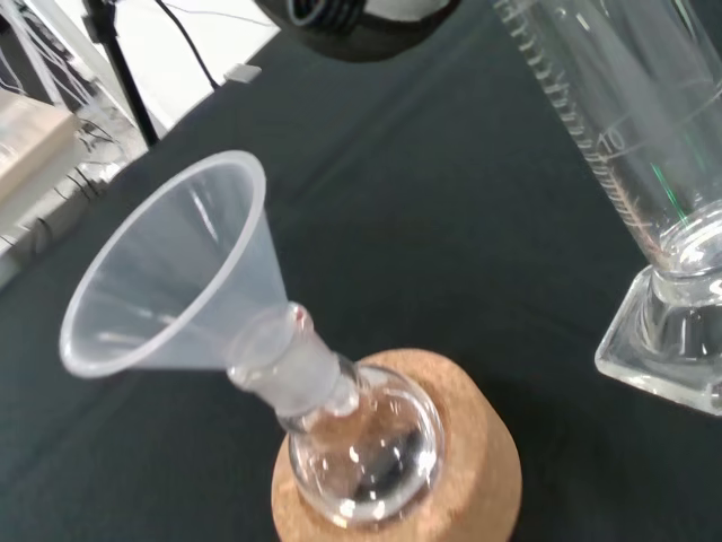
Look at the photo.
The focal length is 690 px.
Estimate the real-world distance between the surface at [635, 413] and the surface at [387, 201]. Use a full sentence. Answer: distance from the surface at [635, 413] to the surface at [387, 201] is roughly 18.6 cm
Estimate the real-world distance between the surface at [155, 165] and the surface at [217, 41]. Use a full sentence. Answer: distance from the surface at [155, 165] to the surface at [217, 41] is roughly 185.0 cm
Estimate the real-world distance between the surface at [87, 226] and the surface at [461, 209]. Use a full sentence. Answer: distance from the surface at [87, 226] to the surface at [461, 209] is roughly 34.8 cm
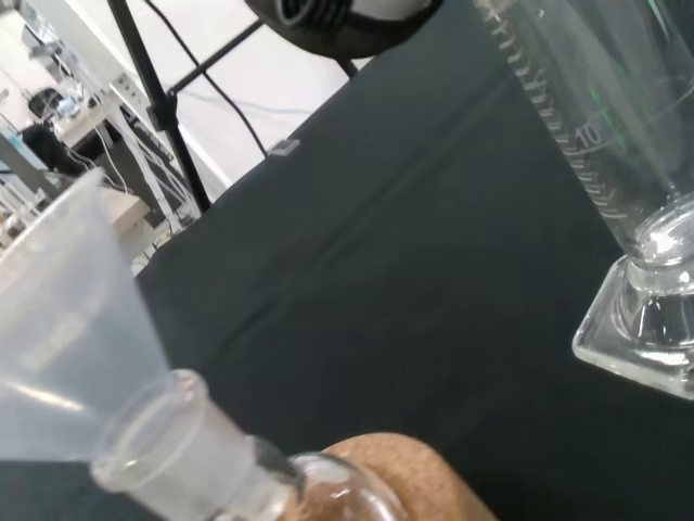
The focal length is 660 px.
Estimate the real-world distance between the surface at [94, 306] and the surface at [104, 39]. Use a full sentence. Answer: distance from the surface at [94, 306] to the surface at [104, 39] is roughly 243.3 cm
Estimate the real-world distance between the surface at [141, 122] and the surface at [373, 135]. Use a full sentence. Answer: distance from the surface at [141, 122] to the surface at [373, 135] is roughly 263.3 cm
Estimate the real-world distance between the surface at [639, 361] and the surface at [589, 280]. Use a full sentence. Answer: distance from the surface at [639, 361] to the surface at [589, 280] is roughly 4.9 cm
